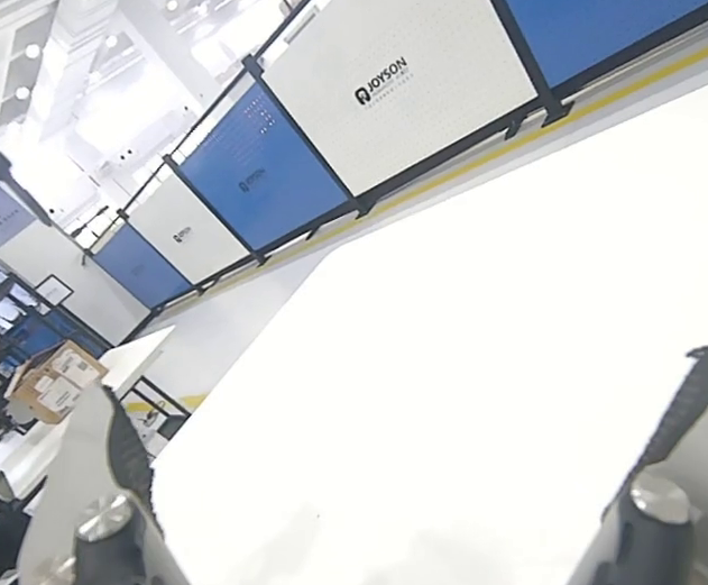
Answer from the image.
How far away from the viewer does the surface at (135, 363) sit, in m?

Maybe 1.524m.

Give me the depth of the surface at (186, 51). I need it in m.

Close to 6.396m.

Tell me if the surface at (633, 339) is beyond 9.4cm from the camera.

Yes.

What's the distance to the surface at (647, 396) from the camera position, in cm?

20.5cm.

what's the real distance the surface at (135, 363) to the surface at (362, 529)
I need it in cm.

Around 142.3cm, point to point.

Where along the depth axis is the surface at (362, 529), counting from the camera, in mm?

Its depth is about 257mm.

